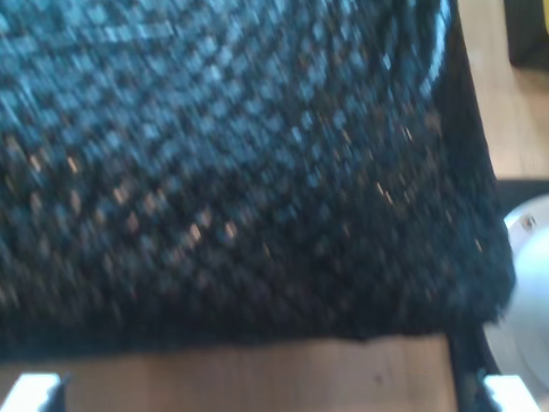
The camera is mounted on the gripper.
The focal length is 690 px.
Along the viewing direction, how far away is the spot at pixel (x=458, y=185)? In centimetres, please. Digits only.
26.6
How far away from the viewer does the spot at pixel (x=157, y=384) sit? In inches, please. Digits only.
12.3
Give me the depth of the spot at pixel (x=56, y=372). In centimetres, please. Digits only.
30.4
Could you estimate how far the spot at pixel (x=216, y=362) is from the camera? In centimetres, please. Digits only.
32.2
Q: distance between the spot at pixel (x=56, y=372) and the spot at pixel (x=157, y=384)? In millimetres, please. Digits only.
44
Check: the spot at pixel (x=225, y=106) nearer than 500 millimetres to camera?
yep
